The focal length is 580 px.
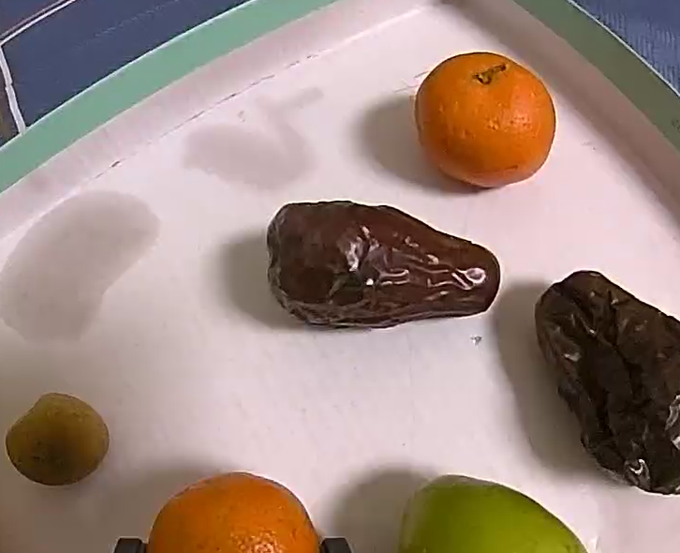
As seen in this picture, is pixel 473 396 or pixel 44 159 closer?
pixel 473 396

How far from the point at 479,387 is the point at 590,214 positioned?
0.209 feet

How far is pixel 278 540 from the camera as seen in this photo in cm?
9.5

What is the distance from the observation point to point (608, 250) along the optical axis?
15.1 cm

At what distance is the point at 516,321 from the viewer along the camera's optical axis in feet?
0.47

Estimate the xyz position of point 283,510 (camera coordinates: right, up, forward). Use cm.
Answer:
(-1.0, -4.3, 10.0)

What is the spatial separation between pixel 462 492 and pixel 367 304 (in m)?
0.04

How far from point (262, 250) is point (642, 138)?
12.3 centimetres

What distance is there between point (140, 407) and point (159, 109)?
0.10m

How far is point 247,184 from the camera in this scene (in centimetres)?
17.2

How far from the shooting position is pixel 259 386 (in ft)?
0.47

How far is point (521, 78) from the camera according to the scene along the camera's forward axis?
142 millimetres

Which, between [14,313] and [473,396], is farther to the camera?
[14,313]

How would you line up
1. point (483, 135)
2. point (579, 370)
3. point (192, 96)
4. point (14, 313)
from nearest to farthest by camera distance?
point (579, 370) → point (483, 135) → point (14, 313) → point (192, 96)

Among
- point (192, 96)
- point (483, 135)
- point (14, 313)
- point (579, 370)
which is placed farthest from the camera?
point (192, 96)

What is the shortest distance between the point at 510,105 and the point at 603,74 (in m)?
0.05

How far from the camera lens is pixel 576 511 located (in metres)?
0.12

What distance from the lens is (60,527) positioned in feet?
0.42

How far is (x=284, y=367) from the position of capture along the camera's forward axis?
0.14 m

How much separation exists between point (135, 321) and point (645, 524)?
0.480 ft

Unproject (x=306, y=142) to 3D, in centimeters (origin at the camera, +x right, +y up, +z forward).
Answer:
(-0.9, 4.2, 17.7)

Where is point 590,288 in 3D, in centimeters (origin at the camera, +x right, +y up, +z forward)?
(5.8, 0.0, 12.6)
